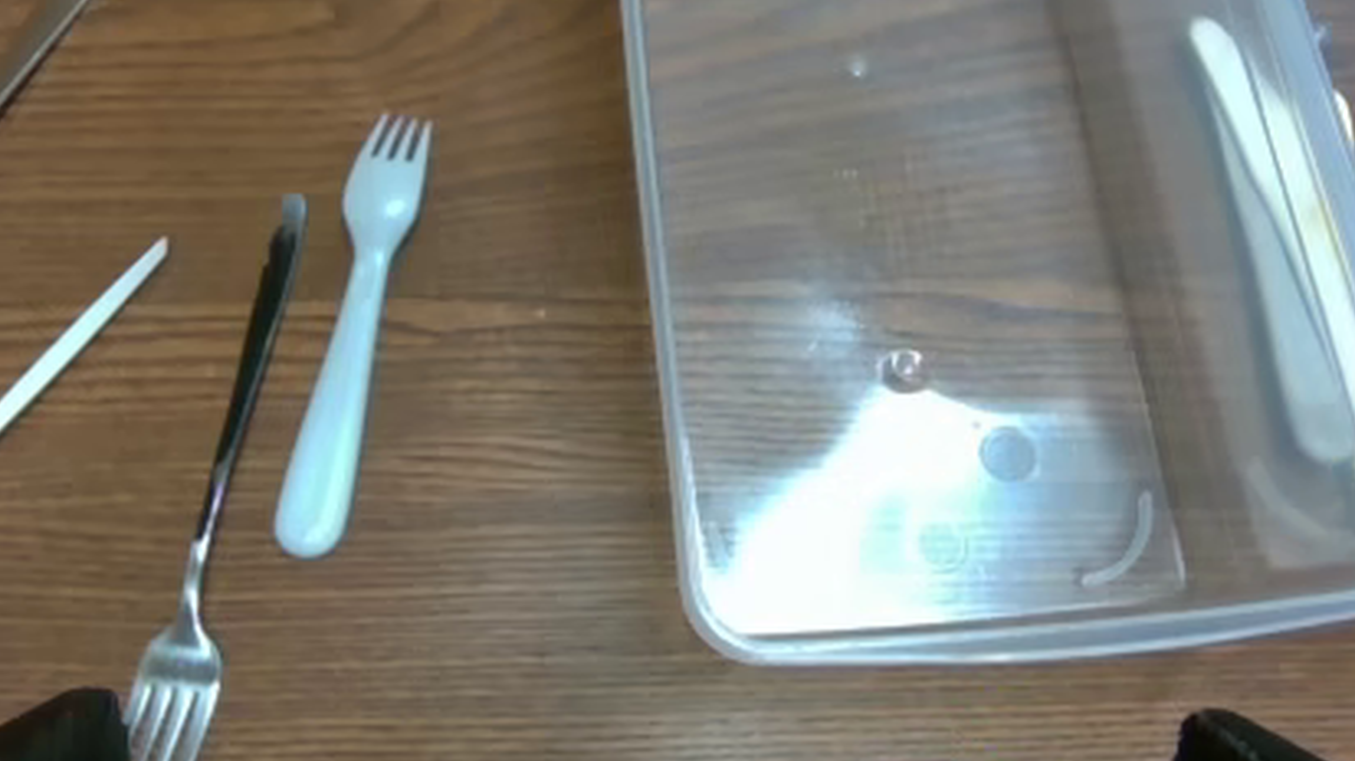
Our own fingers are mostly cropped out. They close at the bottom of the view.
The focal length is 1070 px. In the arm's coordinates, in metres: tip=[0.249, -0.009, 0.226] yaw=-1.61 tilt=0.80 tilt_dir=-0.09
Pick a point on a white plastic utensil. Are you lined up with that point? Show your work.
White plastic utensil: pixel (382, 195)
Going straight down, the gripper lands at: (604, 749)
Offset right in the image ≈ -0.081 m
Offset up in the image ≈ 0.177 m
Image right, in the arm's axes = (cos(yaw), sin(yaw)) = (cos(-1.61), sin(-1.61)) = (-0.039, -0.999)
Image up, in the arm's axes = (-sin(yaw), cos(yaw)) = (0.999, -0.039)
Move = offset right * image right + offset up * image up = -0.081 * (-0.039, -0.999) + 0.177 * (0.999, -0.039) = (0.180, 0.074) m
New position = tip + move = (0.249, -0.009) + (0.180, 0.074) = (0.429, 0.065) m
Length of the move = sqrt(0.180^2 + 0.074^2) = 0.195 m
Lined up (within 0.02 m)? 0.195 >= 0.02, so no
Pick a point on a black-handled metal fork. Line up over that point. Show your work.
Black-handled metal fork: pixel (178, 664)
Going straight down, the gripper lands at: (604, 749)
Offset right in the image ≈ -0.128 m
Offset up in the image ≈ 0.022 m
Image right, in the arm's axes = (cos(yaw), sin(yaw)) = (cos(-1.61), sin(-1.61)) = (-0.039, -0.999)
Image up, in the arm's axes = (-sin(yaw), cos(yaw)) = (0.999, -0.039)
Move = offset right * image right + offset up * image up = -0.128 * (-0.039, -0.999) + 0.022 * (0.999, -0.039) = (0.027, 0.127) m
New position = tip + move = (0.249, -0.009) + (0.027, 0.127) = (0.276, 0.118) m
Length of the move = sqrt(0.027^2 + 0.127^2) = 0.130 m
Lined up before moving (within 0.02 m)? 0.130 >= 0.02, so no
